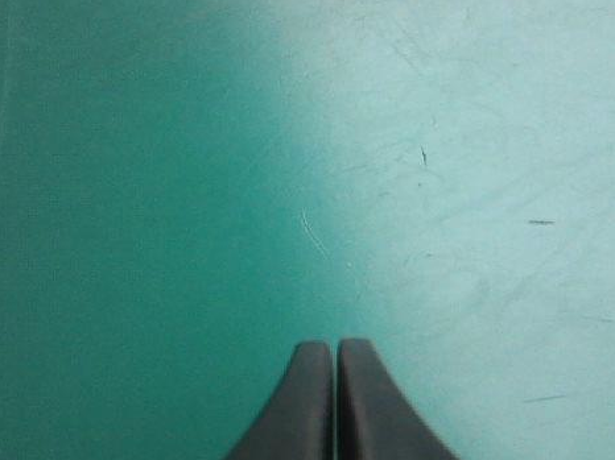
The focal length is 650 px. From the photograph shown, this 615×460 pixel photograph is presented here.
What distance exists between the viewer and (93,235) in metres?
0.259

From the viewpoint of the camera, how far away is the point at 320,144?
0.258 m

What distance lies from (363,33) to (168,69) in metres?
0.084

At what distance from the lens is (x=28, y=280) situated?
25.6cm

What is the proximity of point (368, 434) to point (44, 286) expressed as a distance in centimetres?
20.2

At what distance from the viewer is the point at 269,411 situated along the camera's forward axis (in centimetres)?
9.1

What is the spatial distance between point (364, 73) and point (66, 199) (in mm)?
131

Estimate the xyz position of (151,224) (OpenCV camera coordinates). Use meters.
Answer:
(-0.061, -0.002, 0.257)

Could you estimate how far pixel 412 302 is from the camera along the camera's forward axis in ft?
0.764

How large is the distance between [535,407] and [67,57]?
0.236m

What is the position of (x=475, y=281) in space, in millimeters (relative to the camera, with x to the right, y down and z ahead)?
(60, 18, 232)

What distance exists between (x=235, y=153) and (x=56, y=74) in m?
0.091

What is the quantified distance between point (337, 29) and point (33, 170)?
138 mm

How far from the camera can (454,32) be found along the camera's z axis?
26.5 centimetres

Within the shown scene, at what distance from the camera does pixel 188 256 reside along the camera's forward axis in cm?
25.0

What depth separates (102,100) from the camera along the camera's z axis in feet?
0.914

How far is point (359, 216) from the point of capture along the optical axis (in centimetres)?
24.6

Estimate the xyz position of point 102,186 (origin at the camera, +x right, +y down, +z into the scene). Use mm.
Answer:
(-82, -18, 265)
